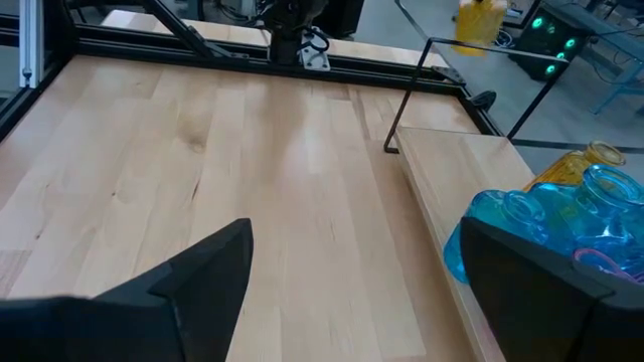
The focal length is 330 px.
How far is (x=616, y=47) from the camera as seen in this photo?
270.4cm

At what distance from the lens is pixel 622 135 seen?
8.342 ft

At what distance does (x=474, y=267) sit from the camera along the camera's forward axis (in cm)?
9.6

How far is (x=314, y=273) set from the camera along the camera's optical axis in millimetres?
353

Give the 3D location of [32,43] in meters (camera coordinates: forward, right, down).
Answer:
(0.459, -0.408, -0.194)

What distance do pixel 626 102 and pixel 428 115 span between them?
3.56m

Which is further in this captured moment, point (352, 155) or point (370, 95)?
point (370, 95)

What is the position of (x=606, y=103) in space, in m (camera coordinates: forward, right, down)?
(2.801, 2.449, -0.677)

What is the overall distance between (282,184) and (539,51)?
3513mm

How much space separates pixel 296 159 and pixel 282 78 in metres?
0.21

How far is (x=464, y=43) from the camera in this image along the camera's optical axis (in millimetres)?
426

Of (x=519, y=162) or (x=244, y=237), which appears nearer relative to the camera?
(x=244, y=237)

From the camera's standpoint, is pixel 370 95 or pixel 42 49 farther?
pixel 370 95

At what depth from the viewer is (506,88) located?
8.936 feet

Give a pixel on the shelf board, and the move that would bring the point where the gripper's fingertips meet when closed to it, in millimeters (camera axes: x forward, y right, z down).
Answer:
[454,172], offset (336, 169, -31)

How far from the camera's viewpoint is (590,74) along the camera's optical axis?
2.95 metres

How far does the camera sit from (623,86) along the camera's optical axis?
2.74 metres

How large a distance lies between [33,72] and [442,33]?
11.781ft
